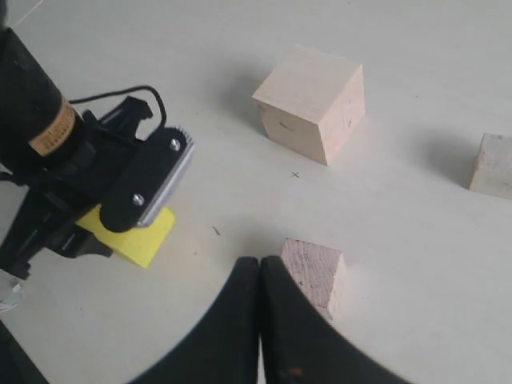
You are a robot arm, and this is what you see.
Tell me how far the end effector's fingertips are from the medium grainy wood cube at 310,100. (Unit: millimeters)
281 millimeters
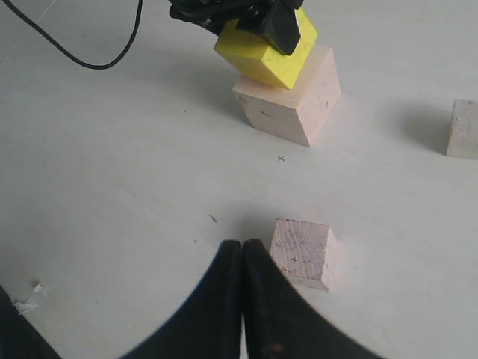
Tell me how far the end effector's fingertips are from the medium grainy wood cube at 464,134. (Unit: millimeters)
297 millimeters
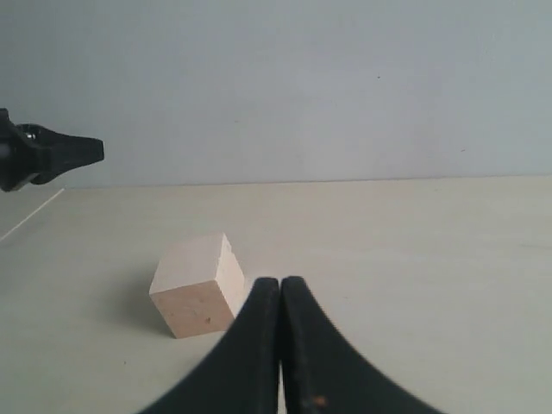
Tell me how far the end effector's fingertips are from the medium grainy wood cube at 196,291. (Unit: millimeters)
356 millimeters
